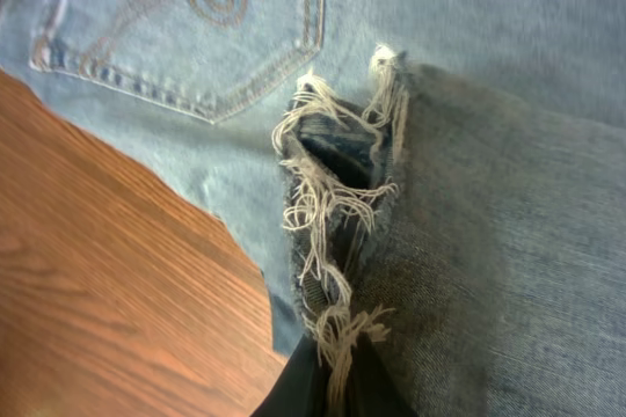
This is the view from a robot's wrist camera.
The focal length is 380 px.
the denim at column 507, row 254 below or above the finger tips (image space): above
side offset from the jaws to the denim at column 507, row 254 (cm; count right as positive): 7
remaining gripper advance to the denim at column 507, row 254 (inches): 2
